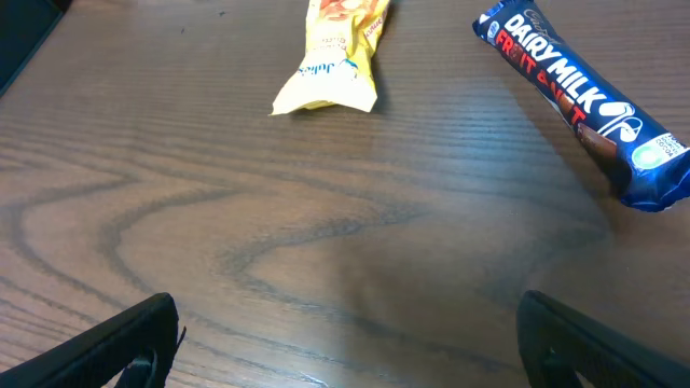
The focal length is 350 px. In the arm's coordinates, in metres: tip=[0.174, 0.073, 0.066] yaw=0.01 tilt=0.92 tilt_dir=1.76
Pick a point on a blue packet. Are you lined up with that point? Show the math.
Blue packet: pixel (640, 155)
Where the gripper would land if it went straight down: (381, 341)
Offset right in the picture ≈ 0.118 m
Offset up in the picture ≈ 0.069 m
Picture right, in the arm's axes = (cos(yaw), sin(yaw)) = (cos(0.01), sin(0.01)) = (1.000, 0.010)
Picture up, in the arm's axes = (-sin(yaw), cos(yaw)) = (-0.010, 1.000)
Move = offset right × picture right + offset up × picture up = 0.118 × (1.000, 0.010) + 0.069 × (-0.010, 1.000) = (0.117, 0.070) m
Target = tip + move = (0.174, 0.073) + (0.117, 0.070) = (0.291, 0.143) m
Length of the move = √(0.117² + 0.070²) = 0.136 m
Lined up (within 0.02 m)? 0.136 ≥ 0.02, so no
